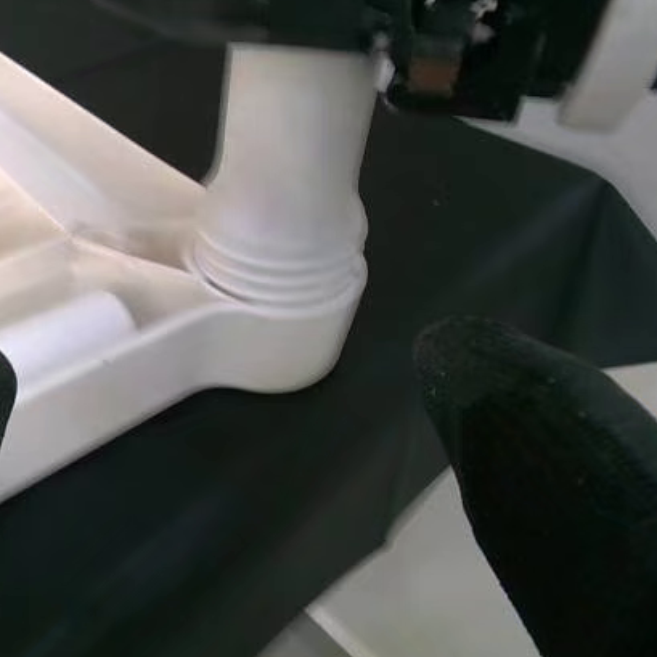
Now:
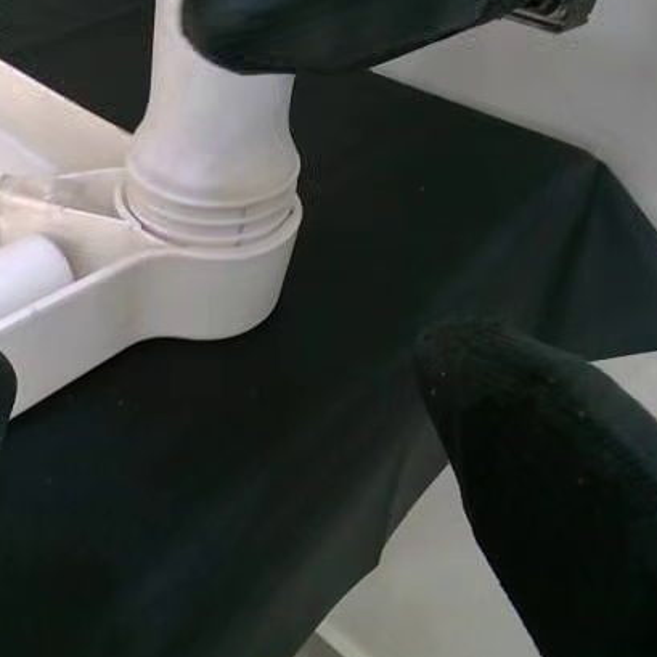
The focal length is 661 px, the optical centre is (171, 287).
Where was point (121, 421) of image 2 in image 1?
[178, 469]
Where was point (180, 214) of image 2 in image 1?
[245, 272]
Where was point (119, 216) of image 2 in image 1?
[187, 269]
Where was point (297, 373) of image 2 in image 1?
[355, 432]
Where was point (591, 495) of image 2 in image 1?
on the gripper
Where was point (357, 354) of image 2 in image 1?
[417, 416]
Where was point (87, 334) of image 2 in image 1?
[150, 382]
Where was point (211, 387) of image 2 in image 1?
[268, 441]
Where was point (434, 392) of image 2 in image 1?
on the gripper
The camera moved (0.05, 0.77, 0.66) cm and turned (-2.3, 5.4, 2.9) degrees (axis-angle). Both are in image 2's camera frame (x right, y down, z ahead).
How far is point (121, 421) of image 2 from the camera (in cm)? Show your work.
Match in image 1: (178, 469)
Lens distortion: small
Corrected for the turn = (178, 469) rotated by (2.3, -5.4, -2.9) degrees = (124, 442)
Shift in y = 442 − 421 = 21 px
Pixels from centre = 442 − 287 = 155 px
Depth = (focal length × move down − pixels from centre × move ahead) / shift = (661 × 0.77 − 155 × 0.66) / 21 = (508.97 − 102.3) / 21 = 406.67 / 21 = 19.4 cm
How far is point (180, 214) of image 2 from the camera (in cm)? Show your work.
Match in image 1: (245, 272)
Lens distortion: small
Corrected for the turn = (245, 272) rotated by (2.3, -5.4, -2.9) degrees = (181, 243)
Shift in y = 243 − 214 = 29 px
Pixels from centre = 243 − 287 = -44 px
Depth = (focal length × move down − pixels from centre × move ahead) / shift = (661 × 0.77 − (-44) × 0.66) / 29 = (508.97 − (-29.04)) / 29 = 538.01 / 29 = 18.6 cm
